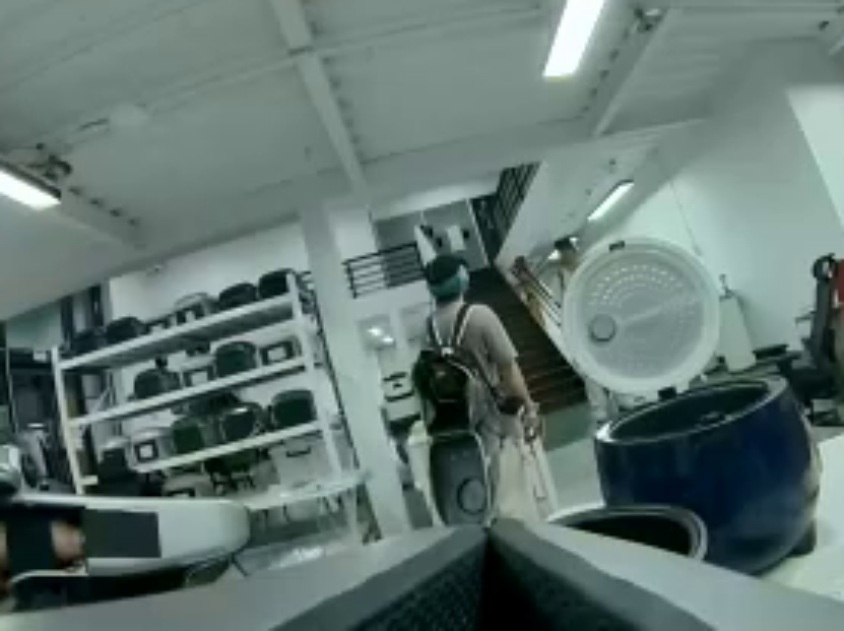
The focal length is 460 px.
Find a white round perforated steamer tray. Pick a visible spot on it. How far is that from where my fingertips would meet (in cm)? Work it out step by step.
Where the fingertips would meet: at (461, 510), depth ~ 10.7 cm
White round perforated steamer tray: at (638, 309), depth ~ 76.4 cm
Ahead = object depth - fingertip depth = 76.4 - 10.7 = 65.7 cm
Right of the fingertips ~ 25.9 cm
Down from the fingertips ~ -2.7 cm
Distance = sqrt(ahead**2 + right**2 + down**2) = sqrt(65.7**2 + 25.9**2 + (-2.7)**2) = 70.7 cm
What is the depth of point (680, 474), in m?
0.47
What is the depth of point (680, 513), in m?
0.42
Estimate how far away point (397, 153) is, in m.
3.59
